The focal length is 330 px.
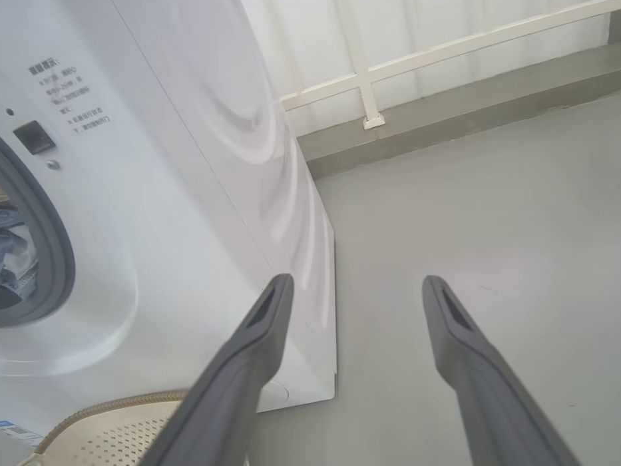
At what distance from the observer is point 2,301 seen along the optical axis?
1.351ft

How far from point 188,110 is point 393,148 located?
0.871 meters

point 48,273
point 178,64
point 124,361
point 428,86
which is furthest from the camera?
point 428,86

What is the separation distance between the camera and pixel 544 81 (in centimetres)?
96.8

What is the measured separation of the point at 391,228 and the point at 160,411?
1.939ft

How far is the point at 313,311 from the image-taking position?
1.609ft

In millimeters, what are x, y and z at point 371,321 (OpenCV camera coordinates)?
(113, 168, 599)

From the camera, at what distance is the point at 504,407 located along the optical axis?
2.25 inches

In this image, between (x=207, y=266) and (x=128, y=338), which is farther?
(x=128, y=338)

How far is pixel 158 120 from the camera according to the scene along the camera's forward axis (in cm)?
26.3

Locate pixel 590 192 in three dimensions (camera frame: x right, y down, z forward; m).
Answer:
(0.598, -0.091, 0.636)

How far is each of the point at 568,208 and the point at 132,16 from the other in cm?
76.8

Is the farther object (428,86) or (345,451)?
(428,86)

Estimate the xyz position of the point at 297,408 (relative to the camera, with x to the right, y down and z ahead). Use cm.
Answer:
(-2.2, 28.6, 51.6)

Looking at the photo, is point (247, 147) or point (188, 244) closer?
point (188, 244)

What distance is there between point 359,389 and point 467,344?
48.5 centimetres

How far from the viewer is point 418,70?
1.175 meters

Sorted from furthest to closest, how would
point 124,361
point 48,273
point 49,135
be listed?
point 124,361
point 48,273
point 49,135

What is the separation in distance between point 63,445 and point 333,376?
0.405 meters

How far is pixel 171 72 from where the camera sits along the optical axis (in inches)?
11.54

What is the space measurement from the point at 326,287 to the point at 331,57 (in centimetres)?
84.0

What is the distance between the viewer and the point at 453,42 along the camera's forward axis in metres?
1.026

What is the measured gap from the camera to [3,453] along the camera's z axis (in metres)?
0.676
